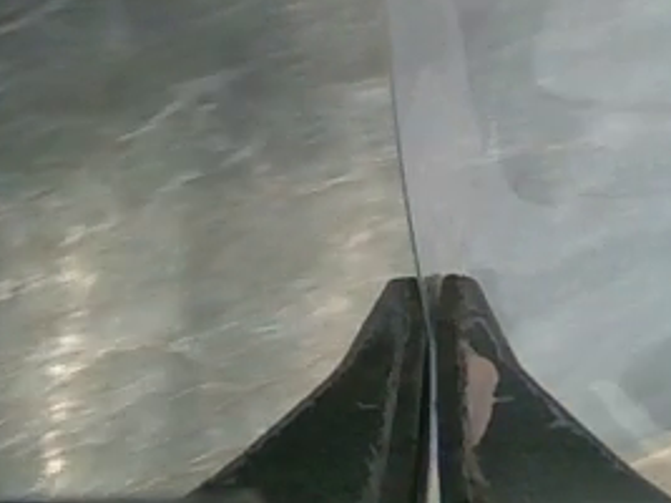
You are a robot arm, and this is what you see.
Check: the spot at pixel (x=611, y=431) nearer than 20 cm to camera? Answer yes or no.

no

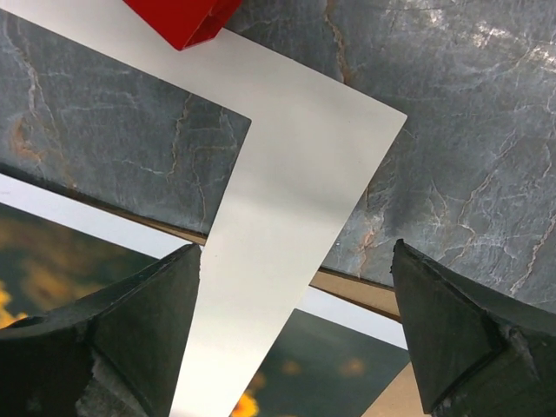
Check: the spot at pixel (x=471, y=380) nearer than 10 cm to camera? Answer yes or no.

yes

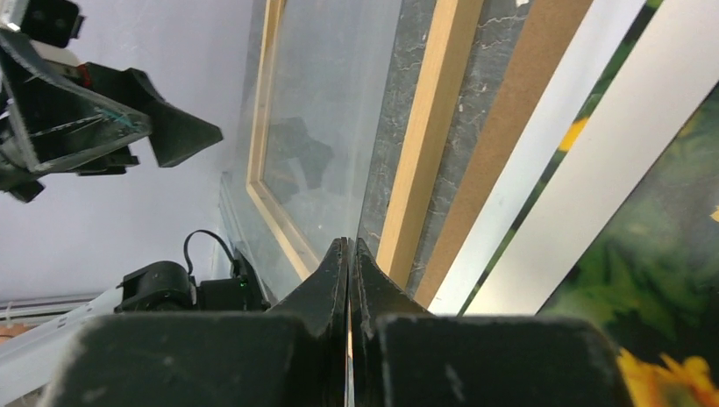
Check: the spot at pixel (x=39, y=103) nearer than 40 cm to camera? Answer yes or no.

yes

